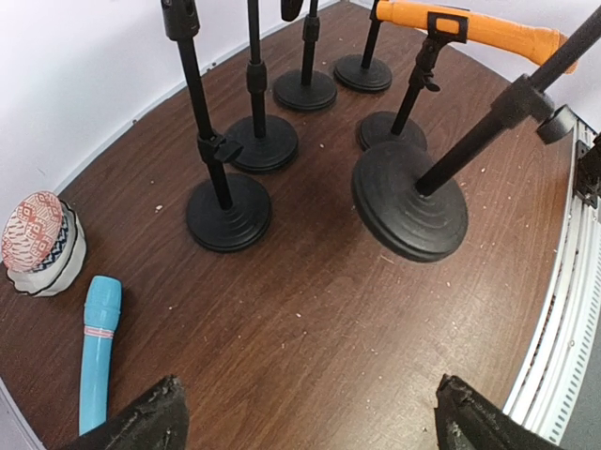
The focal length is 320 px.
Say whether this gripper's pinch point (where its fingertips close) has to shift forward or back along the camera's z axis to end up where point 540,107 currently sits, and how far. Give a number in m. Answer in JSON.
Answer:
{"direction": "forward", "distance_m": 0.055}

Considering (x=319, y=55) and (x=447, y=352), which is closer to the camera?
(x=447, y=352)

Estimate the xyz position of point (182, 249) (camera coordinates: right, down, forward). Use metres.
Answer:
(-0.159, 0.019, 0.377)

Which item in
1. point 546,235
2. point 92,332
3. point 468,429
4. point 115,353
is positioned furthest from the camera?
point 546,235

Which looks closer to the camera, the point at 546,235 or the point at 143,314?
the point at 143,314

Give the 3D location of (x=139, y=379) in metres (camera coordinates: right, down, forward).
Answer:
(-0.196, 0.167, 0.304)

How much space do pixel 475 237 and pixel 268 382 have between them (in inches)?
13.23

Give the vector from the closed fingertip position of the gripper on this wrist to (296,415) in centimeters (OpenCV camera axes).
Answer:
(-1.5, 14.2, 21.0)

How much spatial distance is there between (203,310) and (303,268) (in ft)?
0.425

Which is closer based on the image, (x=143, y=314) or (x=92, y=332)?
(x=92, y=332)

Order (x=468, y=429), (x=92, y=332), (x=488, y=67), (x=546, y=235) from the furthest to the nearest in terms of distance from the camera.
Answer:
(x=488, y=67)
(x=546, y=235)
(x=92, y=332)
(x=468, y=429)

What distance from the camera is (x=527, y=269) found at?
39.3cm

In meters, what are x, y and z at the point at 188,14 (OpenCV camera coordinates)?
(-0.077, -0.141, 0.159)

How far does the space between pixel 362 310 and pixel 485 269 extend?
0.623ft

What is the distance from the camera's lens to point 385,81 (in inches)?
20.55

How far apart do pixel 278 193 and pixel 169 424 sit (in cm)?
35.9

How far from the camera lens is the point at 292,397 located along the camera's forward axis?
0.311 metres

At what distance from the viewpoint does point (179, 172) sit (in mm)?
427

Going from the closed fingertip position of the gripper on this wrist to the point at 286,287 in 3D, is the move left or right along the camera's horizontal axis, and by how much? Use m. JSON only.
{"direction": "left", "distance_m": 0.027}

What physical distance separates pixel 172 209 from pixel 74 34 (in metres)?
0.307

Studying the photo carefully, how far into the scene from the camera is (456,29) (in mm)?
263

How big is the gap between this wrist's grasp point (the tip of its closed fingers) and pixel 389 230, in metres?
0.159

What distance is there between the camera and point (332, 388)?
0.318 meters

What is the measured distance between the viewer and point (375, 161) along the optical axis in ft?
0.842

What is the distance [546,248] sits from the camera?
1.347ft

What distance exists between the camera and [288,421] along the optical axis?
0.983 feet

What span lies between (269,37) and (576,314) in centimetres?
78.4
